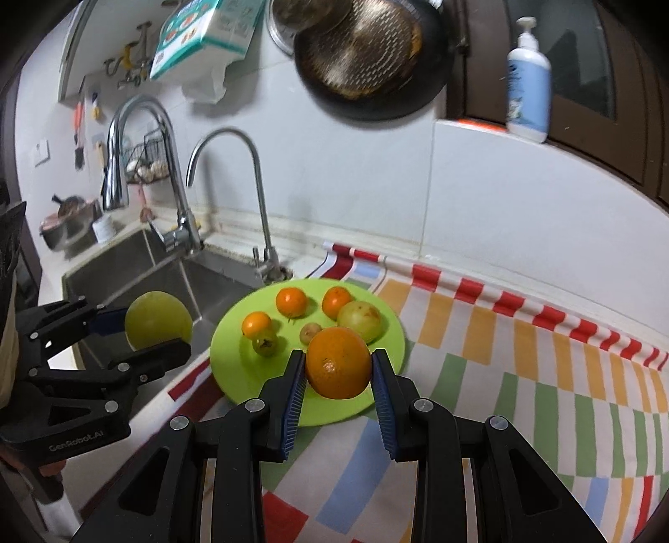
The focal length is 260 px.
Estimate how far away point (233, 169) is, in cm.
47.9
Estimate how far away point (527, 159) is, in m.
0.225
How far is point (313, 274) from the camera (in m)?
0.424
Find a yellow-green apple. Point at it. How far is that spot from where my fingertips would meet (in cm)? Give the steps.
Where the fingertips would meet: at (340, 358), depth ≈ 12.9 cm
Yellow-green apple: at (361, 320), depth ≈ 26.5 cm
Ahead = object depth - fingertip depth = 26.5 - 12.9 = 13.6 cm
Right of the fingertips ≈ 2.2 cm
Down from the fingertips ≈ -0.2 cm
Distance = √(ahead² + right² + down²) = √(13.6² + 2.2² + (-0.2)²) = 13.8 cm
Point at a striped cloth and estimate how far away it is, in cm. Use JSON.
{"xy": [523, 376], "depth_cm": 23.8}
